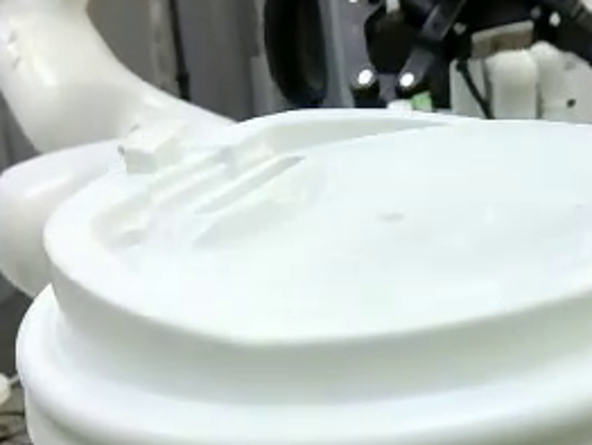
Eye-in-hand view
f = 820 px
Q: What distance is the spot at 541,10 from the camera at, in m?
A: 0.369
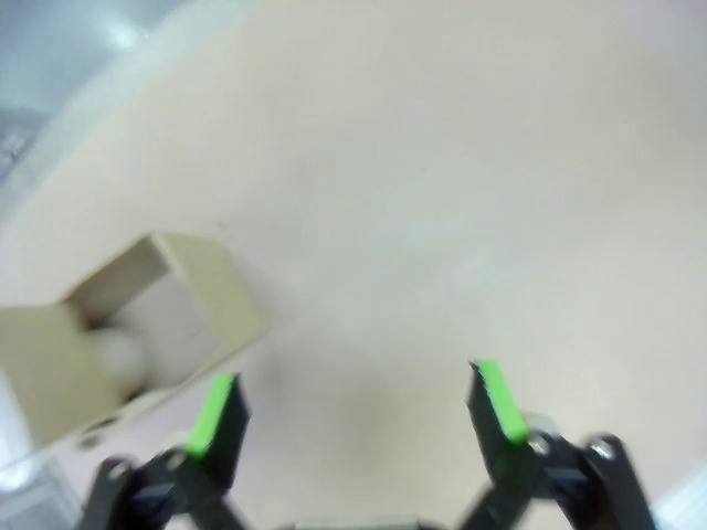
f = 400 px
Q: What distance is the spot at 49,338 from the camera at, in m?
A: 0.186
